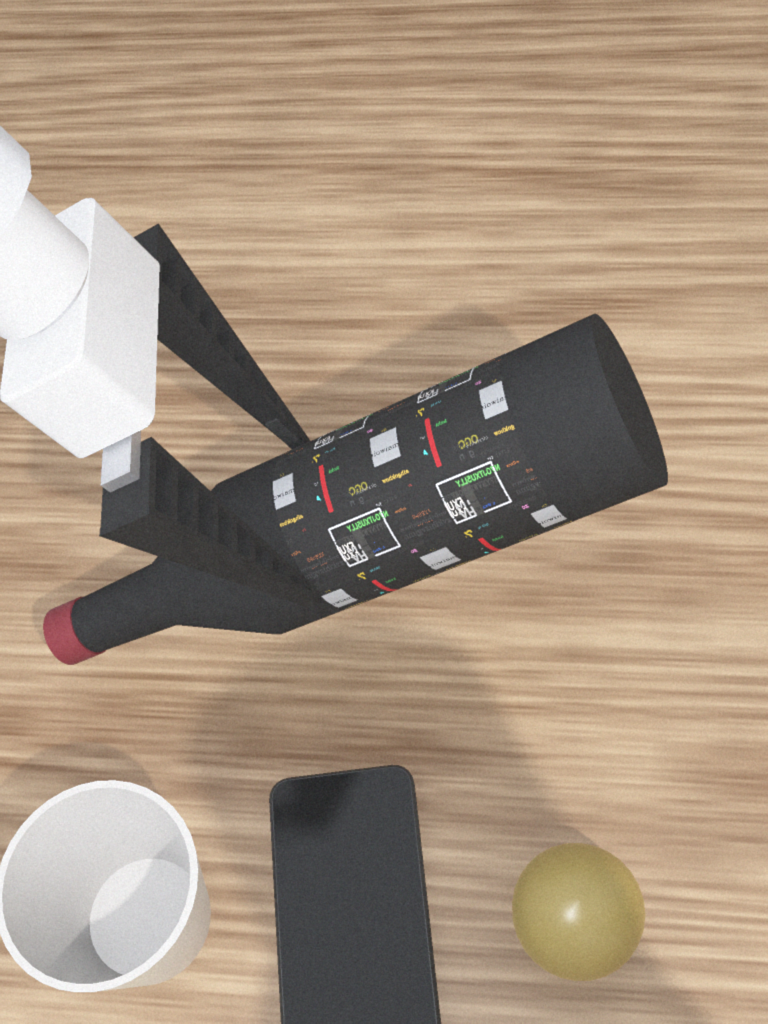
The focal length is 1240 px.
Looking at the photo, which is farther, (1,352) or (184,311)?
(1,352)

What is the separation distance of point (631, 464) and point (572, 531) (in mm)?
174

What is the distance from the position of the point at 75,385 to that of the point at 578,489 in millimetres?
198

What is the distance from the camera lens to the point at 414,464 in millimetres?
500

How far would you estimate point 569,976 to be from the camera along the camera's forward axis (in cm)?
51.6

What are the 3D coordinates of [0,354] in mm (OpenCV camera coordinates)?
(-230, -95, 744)

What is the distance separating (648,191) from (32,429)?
0.395 metres

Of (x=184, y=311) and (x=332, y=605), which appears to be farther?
(x=332, y=605)

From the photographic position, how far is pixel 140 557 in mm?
668

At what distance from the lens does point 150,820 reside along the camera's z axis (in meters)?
0.546

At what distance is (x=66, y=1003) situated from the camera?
563 millimetres

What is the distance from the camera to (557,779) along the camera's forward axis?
589 millimetres

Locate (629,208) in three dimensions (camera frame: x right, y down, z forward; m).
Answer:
(0.149, -0.184, 0.749)

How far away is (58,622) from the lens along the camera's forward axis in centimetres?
59.8

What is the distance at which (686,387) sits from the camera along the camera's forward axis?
2.248 feet

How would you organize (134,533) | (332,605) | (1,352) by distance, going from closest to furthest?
(134,533), (332,605), (1,352)

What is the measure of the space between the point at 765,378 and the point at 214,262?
33.4 centimetres
